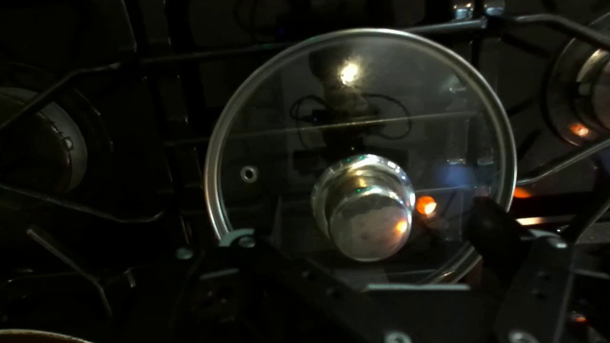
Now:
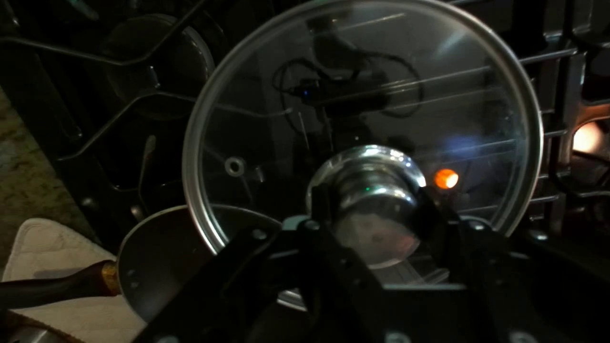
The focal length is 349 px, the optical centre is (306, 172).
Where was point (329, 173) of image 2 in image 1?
moved
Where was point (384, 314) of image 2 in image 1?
on the gripper
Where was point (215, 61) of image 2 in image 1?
[88, 145]
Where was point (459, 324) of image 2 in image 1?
on the gripper
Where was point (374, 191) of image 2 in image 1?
moved
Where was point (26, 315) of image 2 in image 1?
out of view
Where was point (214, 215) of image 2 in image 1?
moved
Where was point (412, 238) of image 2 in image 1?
moved
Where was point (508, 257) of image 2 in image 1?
on the gripper
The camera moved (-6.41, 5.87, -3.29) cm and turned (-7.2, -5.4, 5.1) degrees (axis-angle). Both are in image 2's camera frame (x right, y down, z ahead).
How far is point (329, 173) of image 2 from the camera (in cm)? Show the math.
Match in image 1: it moved, so can't triangulate
Depth ≈ 17.9 cm
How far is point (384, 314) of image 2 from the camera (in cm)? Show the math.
Match in image 1: it moves with the camera, so can't triangulate
Depth ≈ 7.5 cm
